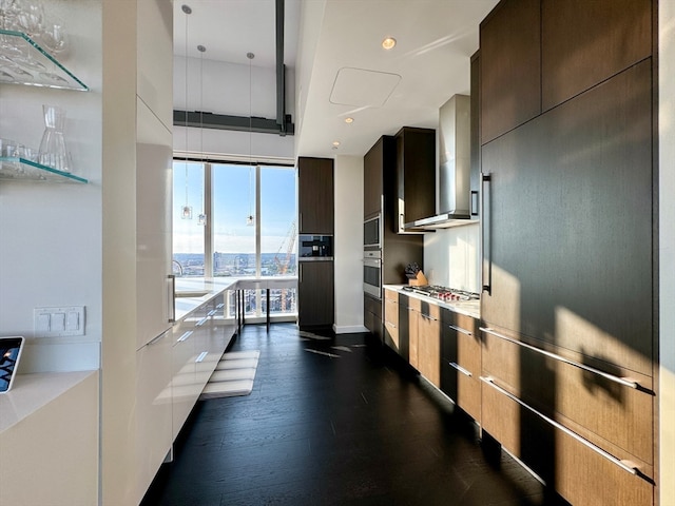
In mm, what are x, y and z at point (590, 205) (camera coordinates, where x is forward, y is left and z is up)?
(1297, -1090, 207)

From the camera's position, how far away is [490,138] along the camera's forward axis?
1.96 metres

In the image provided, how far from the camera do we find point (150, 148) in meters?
1.53

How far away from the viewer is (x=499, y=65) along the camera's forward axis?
1.85 m

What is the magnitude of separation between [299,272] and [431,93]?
3140 millimetres

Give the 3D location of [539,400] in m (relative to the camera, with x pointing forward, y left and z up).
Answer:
(1.54, -1.04, -0.76)

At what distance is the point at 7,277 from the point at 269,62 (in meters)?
5.03

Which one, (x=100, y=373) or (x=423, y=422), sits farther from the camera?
(x=423, y=422)

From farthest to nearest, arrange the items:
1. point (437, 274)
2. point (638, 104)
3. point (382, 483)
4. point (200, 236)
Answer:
point (200, 236)
point (437, 274)
point (382, 483)
point (638, 104)

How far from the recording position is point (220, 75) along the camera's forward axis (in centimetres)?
490

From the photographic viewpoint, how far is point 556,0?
4.77 feet

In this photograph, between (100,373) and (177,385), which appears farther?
(177,385)

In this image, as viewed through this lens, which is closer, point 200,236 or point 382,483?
point 382,483

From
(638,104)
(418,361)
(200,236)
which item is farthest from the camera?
(200,236)

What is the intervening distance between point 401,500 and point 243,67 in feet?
19.2

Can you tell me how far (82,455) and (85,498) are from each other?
0.52 feet

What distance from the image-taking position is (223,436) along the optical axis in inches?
83.3

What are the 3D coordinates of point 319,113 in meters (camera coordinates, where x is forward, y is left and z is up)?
(3.26, 0.20, 1.52)

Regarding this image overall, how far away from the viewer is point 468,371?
217 centimetres

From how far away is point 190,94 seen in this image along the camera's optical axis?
4.80m

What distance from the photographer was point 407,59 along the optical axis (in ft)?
7.54

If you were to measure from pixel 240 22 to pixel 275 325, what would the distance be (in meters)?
4.55

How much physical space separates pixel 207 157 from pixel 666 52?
17.7 feet
